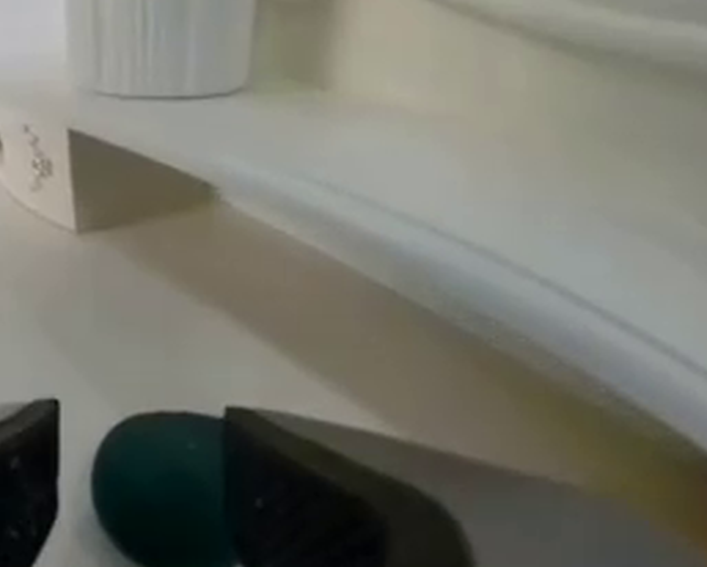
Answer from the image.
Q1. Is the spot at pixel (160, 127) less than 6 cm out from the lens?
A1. No.

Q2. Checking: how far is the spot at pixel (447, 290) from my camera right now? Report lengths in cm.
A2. Around 9.9 cm.

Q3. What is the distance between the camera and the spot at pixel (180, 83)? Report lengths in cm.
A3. Around 14.4 cm.

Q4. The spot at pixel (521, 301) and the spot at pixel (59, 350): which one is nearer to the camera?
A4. The spot at pixel (521, 301).

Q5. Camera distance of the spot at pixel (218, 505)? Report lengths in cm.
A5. Around 11.7 cm.

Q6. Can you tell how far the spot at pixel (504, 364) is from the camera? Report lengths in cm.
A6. Around 21.3 cm.

